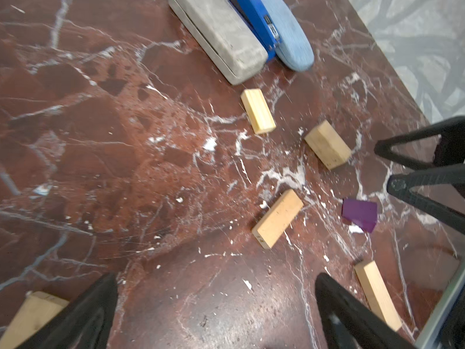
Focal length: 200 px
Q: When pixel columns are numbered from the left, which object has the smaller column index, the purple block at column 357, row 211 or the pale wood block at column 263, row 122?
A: The pale wood block
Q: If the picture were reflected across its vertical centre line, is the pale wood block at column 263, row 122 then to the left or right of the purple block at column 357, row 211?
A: Right
